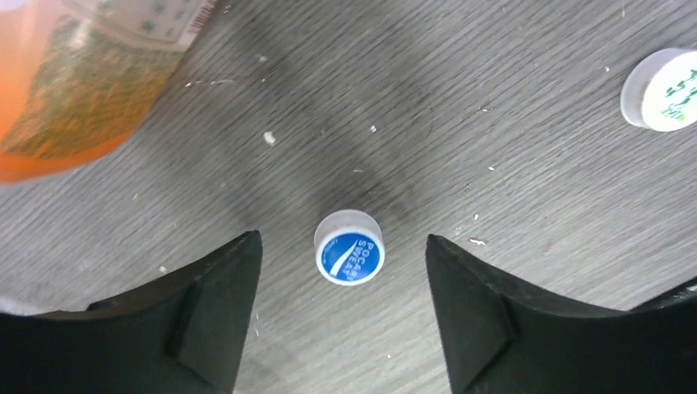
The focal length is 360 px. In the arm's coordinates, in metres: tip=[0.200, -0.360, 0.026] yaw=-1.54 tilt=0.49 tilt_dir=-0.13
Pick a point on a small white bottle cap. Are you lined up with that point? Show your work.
Small white bottle cap: pixel (349, 248)
Where the gripper would land: (341, 241)
Gap right in the image ≈ 0.003 m
Gap up in the image ≈ -0.001 m
Image right, in the arm's axes = (cos(yaw), sin(yaw)) = (cos(-1.54), sin(-1.54)) = (0.031, -1.000)
Image up, in the arm's axes = (-sin(yaw), cos(yaw)) = (1.000, 0.031)
Move = gap right · image right + gap up · image up = 0.003 · (0.031, -1.000) + (-0.001) · (1.000, 0.031) = (-0.001, -0.003) m
New position = tip + move = (0.200, -0.360) + (-0.001, -0.003) = (0.199, -0.363) m
Distance to move = √((-0.001)² + (-0.003)²) = 0.003 m
Lined up (within 0.02 m)? 0.003 < 0.02, so yes
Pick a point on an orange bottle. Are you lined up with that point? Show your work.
Orange bottle: pixel (93, 51)
Where the gripper would land: (341, 241)
Gap right in the image ≈ -0.054 m
Gap up in the image ≈ 0.074 m
Image right, in the arm's axes = (cos(yaw), sin(yaw)) = (cos(-1.54), sin(-1.54)) = (0.031, -1.000)
Image up, in the arm's axes = (-sin(yaw), cos(yaw)) = (1.000, 0.031)
Move = gap right · image right + gap up · image up = -0.054 · (0.031, -1.000) + 0.074 · (1.000, 0.031) = (0.072, 0.056) m
New position = tip + move = (0.200, -0.360) + (0.072, 0.056) = (0.272, -0.304) m
Distance to move = √(0.072² + 0.056²) = 0.091 m
Lined up (within 0.02 m)? 0.091 ≥ 0.02, so no
